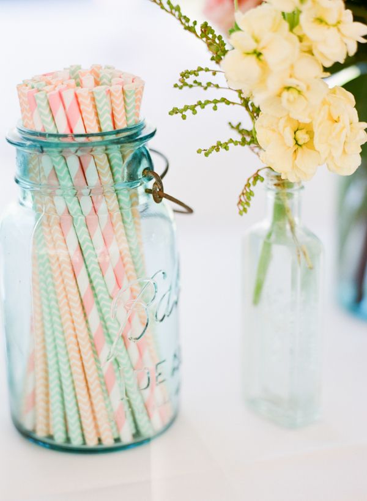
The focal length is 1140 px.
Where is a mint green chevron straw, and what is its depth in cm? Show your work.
Location: (51, 128)
Endpoints: (41, 92), (117, 437)
Apparent size = sqrt((117 - 41)^2 + (437 - 92)^2) = 353 px
True size: about 18.4 cm
Depth = focal length * true size / apparent size = 1140 * 18.4 / 353 = 59.4 cm
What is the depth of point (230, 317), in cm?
80.7
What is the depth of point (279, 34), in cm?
54.1
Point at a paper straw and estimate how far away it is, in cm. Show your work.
Location: (82, 326)
Endpoints: (45, 159), (109, 443)
Apparent size = sqrt((109 - 45)^2 + (443 - 159)^2) = 291 px
True size: about 16.1 cm
Depth = focal length * true size / apparent size = 1140 * 16.1 / 291 = 63.1 cm
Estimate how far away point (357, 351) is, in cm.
75.9
